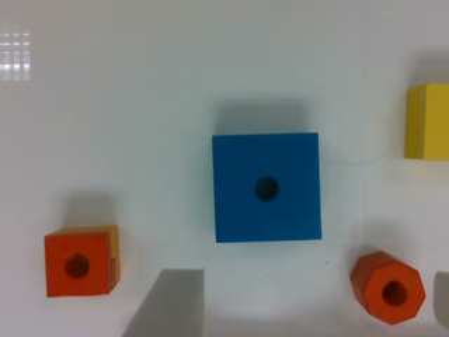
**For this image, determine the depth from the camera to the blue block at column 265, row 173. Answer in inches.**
Approximately 11.0 in.

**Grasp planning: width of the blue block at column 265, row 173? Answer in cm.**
Something like 6.7 cm.

